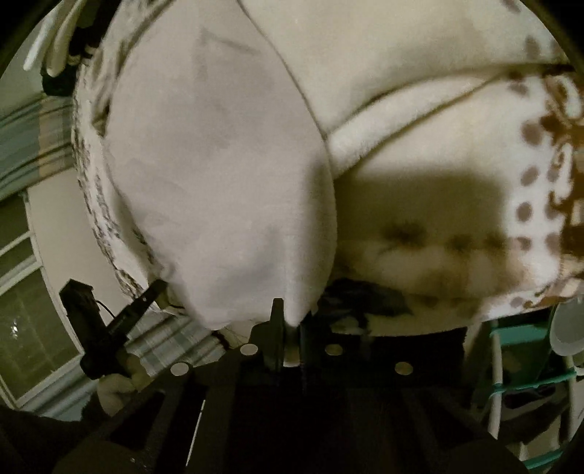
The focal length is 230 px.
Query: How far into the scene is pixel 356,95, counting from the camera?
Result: 0.071 m or so.
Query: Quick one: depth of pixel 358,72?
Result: About 0.064 m.
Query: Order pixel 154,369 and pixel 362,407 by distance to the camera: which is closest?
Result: Pixel 362,407, it seems.
